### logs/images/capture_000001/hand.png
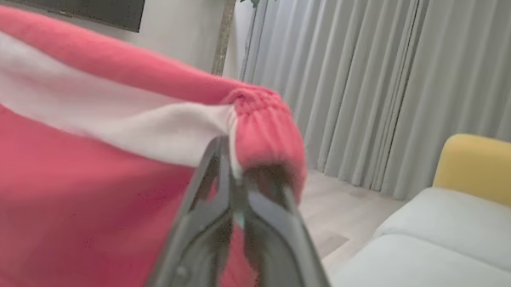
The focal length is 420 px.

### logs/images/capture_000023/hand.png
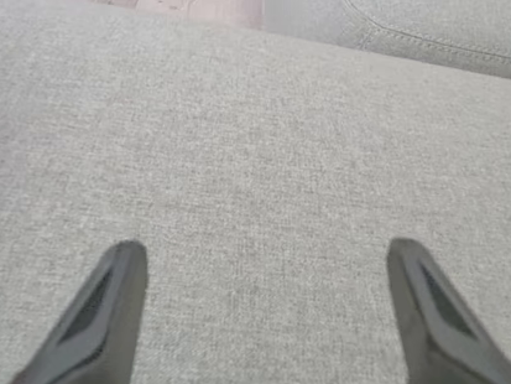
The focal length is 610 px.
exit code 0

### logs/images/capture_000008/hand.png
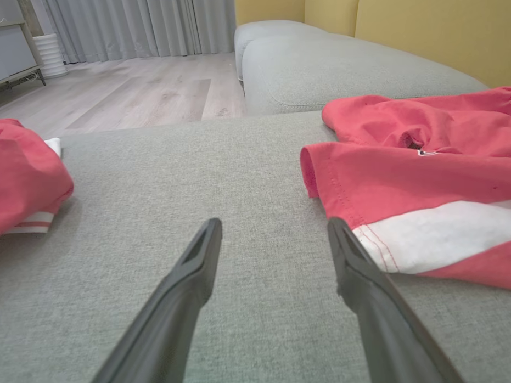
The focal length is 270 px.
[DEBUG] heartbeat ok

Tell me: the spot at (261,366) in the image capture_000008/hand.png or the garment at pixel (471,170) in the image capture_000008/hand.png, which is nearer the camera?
The spot at (261,366) in the image capture_000008/hand.png.
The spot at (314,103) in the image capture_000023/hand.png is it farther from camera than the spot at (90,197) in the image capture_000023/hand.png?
Yes.
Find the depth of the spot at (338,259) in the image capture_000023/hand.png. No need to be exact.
21cm.
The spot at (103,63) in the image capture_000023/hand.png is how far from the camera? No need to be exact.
29cm.
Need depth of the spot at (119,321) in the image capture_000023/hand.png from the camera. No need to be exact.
9cm.
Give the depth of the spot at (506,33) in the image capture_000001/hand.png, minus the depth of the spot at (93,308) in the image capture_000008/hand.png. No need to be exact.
296cm.
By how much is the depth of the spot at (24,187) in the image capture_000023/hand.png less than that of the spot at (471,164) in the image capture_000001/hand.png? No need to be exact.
225cm.
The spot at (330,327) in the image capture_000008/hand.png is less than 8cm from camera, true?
No.
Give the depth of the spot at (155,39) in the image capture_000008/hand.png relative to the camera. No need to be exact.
324cm.
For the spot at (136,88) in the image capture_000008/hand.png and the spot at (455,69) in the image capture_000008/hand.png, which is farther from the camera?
The spot at (136,88) in the image capture_000008/hand.png.
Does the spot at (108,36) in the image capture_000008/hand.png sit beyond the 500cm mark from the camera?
No.
